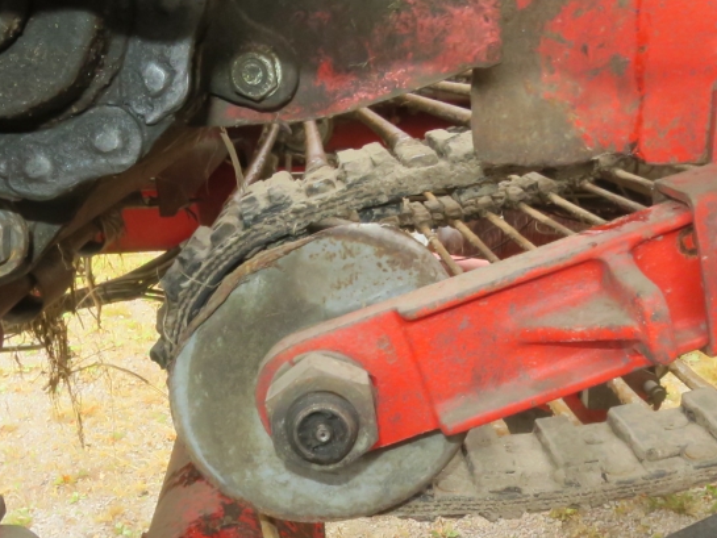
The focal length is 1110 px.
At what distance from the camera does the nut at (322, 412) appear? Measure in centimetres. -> About 42.6cm.
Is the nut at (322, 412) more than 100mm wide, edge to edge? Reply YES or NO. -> NO.
